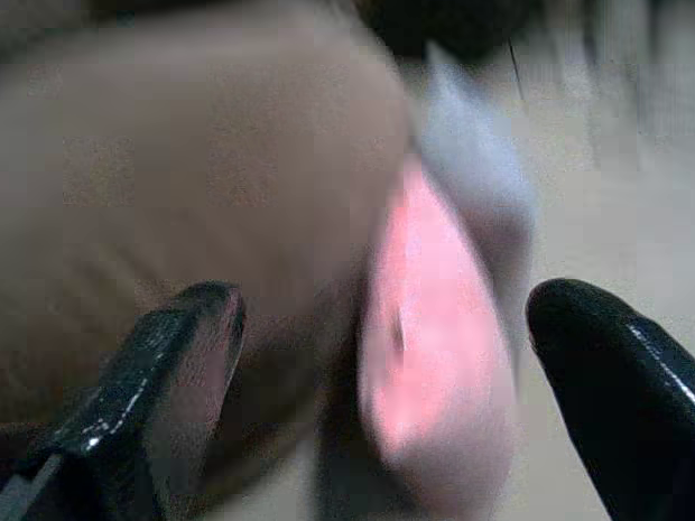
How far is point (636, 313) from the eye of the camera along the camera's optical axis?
0.251 feet

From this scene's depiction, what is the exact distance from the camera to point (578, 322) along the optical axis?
8.3cm

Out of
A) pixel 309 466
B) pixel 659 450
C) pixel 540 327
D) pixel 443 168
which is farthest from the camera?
pixel 309 466

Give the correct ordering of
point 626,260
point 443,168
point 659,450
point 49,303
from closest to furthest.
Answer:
point 659,450, point 49,303, point 443,168, point 626,260

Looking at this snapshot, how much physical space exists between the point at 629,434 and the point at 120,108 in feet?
1.55

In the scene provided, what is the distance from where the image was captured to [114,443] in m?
0.06

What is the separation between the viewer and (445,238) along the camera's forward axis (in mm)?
426

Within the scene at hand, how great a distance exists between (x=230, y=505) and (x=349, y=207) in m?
0.41

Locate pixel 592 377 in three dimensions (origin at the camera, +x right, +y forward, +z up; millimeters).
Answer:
(43, 79, -20)

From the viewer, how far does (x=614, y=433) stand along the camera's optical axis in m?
0.07

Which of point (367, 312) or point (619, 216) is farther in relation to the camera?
point (619, 216)

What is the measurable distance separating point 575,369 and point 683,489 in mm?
27

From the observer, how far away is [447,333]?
363 mm

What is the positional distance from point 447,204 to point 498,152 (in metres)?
0.08

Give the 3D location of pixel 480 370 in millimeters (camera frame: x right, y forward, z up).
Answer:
(109, 374, -91)

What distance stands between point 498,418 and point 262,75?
1.342ft

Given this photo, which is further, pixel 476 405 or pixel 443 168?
pixel 443 168

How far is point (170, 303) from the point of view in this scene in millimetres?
83

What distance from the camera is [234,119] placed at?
1.351 ft

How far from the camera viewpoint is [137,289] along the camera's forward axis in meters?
0.32

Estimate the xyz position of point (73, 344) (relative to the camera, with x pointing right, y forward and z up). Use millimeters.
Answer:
(-180, 300, -55)

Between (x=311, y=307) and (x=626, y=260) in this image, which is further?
(x=626, y=260)

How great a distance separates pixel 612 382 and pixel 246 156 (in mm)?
356
